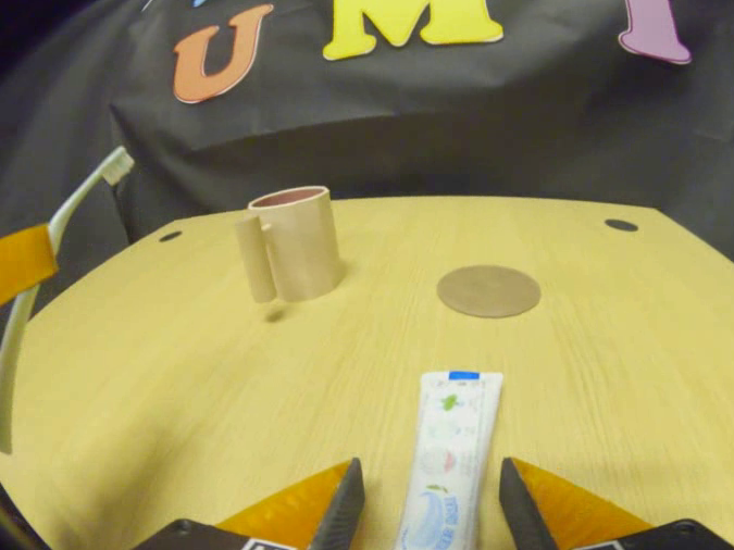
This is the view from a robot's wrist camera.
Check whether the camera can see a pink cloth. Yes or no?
No
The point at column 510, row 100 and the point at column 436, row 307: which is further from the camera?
The point at column 510, row 100, I'd say.
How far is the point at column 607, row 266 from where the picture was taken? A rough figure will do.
Estimated at 30 centimetres.
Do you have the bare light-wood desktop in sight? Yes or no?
Yes
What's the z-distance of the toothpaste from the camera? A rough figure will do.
About 12 centimetres from the camera.
